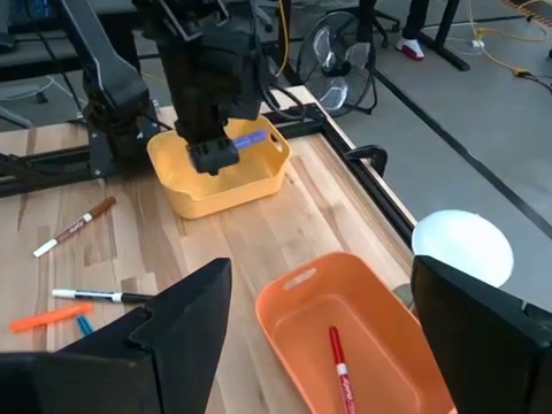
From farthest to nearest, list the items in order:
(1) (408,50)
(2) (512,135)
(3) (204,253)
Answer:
(1) (408,50), (2) (512,135), (3) (204,253)

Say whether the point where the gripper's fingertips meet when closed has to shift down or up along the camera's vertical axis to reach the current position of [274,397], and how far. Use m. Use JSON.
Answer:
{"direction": "down", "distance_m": 0.190}

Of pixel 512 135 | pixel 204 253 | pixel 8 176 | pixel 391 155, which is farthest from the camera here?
pixel 512 135

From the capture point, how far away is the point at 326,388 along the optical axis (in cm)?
41.4

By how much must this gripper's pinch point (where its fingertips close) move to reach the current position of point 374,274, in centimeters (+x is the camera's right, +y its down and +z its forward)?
(9.9, 5.9, 32.0)

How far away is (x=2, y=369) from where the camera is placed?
37 mm

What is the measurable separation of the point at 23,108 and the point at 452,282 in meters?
2.727

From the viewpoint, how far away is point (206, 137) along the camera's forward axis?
471 mm

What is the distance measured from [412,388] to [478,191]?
1750 mm

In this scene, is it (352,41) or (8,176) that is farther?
(352,41)

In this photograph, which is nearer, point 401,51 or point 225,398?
point 225,398

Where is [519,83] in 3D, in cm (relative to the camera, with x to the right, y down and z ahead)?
(183.5, -93.3, 272.1)

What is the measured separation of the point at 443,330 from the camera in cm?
8.7

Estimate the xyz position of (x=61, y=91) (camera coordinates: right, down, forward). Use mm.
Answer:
(-1352, -729, 2397)

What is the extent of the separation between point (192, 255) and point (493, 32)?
388.0 cm

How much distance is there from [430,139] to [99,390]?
2.369 metres

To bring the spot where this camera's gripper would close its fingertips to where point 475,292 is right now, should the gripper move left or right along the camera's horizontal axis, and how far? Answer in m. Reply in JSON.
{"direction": "right", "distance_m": 0.028}

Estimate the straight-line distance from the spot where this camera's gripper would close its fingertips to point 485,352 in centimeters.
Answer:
4.7

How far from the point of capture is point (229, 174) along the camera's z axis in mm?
657

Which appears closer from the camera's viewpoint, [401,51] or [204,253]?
[204,253]

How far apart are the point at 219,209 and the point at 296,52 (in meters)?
2.404

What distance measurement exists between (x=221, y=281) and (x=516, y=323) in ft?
0.209

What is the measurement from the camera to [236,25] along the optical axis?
0.404 m

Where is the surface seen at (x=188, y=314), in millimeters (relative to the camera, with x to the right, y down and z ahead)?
(-17, 21, 73)

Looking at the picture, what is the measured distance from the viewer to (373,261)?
21.24 inches

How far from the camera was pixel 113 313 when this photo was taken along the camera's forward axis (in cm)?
47.3

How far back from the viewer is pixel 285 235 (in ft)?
1.870
